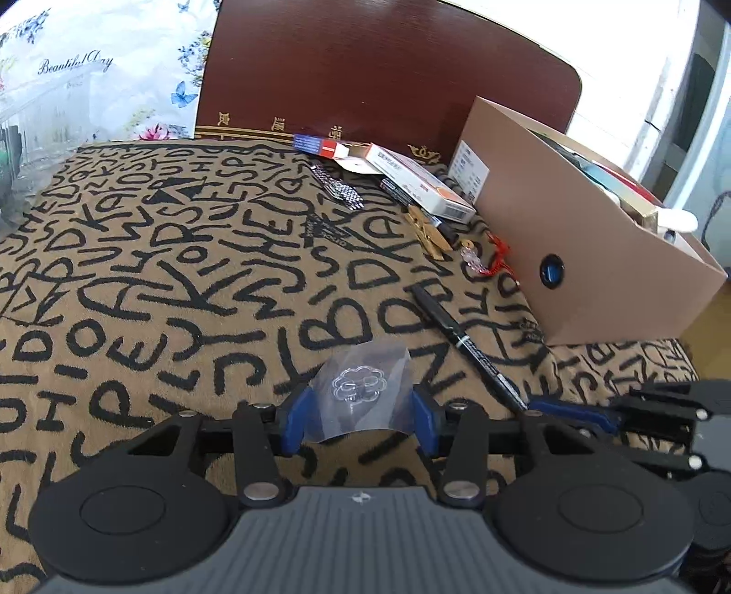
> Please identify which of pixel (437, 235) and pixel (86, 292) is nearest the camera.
pixel (86, 292)
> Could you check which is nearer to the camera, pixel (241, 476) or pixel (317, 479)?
pixel (241, 476)
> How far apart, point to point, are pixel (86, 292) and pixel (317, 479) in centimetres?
18.3
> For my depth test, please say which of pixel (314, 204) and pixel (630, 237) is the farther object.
pixel (314, 204)
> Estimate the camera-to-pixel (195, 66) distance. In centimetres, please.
30.6
